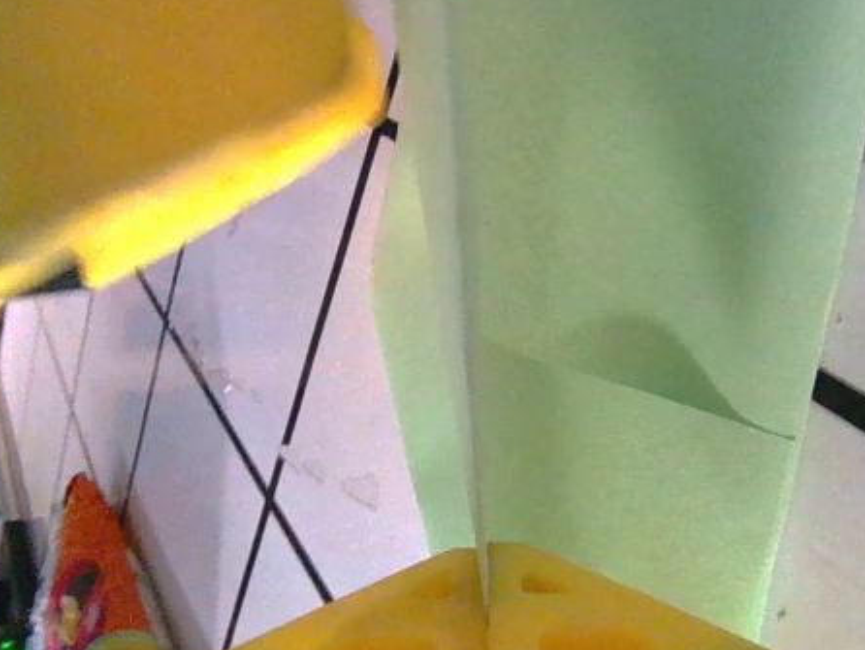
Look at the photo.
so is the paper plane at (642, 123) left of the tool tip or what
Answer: no
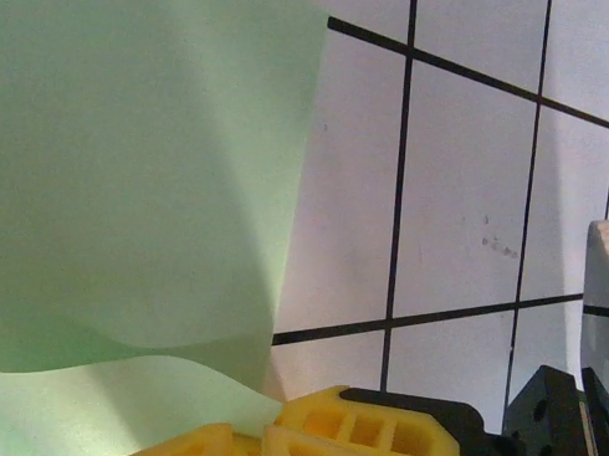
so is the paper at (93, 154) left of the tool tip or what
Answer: yes
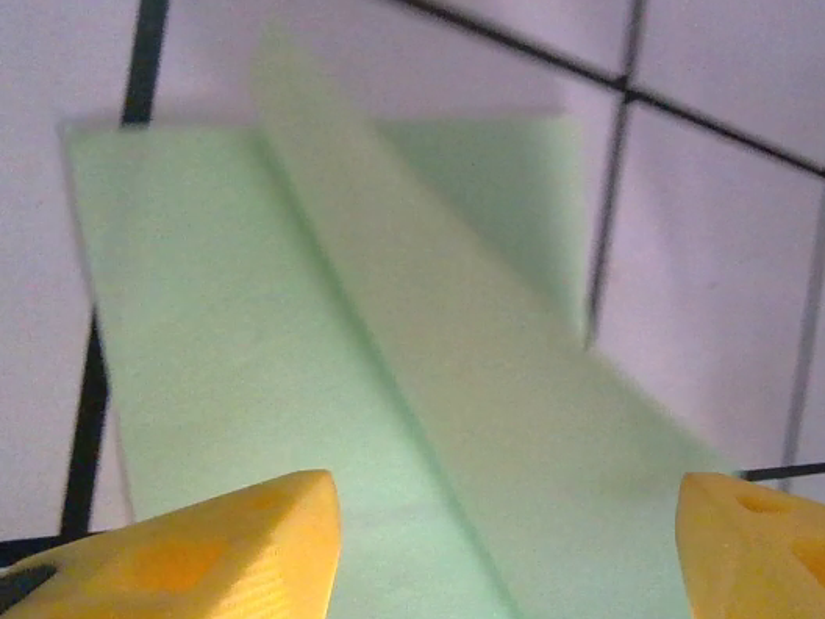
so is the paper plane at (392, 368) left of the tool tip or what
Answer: yes
